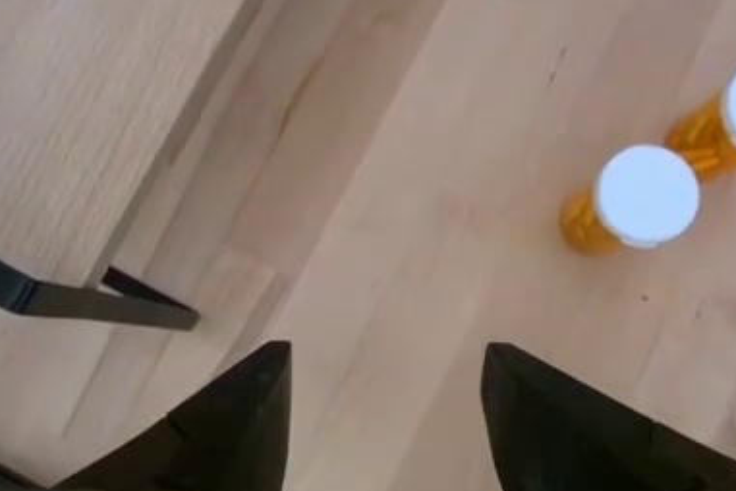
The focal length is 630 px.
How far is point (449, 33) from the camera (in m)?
0.35
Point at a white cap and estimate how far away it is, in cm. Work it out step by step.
Location: (648, 180)
Edge pixels: (606, 164), (687, 227)
Span in pixels = √((687 - 606)² + (227 - 164)²) = 103 px
Real span ≈ 4.3 cm
Depth = focal length · real span / span in pixels = 630 · 4.3 / 103 = 26.3 cm
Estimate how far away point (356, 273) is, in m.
0.34
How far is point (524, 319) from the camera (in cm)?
33.0
